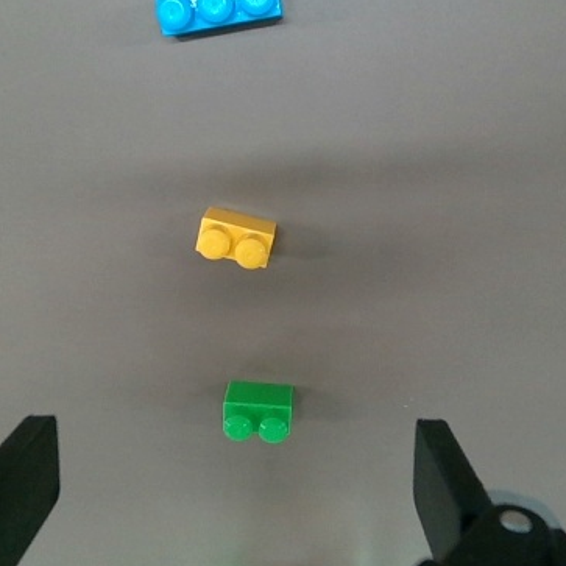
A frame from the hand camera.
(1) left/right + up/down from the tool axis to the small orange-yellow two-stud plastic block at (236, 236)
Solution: 1.0 inches to the left, 0.2 inches up.
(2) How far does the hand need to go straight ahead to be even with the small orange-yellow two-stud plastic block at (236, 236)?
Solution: About 13.5 inches.
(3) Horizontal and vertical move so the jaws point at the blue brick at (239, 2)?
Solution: 0.8 inches to the left, 7.4 inches up.
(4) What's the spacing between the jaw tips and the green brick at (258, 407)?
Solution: About 16.2 inches.
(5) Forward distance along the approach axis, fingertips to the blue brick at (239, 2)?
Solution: About 12.1 inches.
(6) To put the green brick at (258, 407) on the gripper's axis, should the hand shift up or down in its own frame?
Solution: Down.
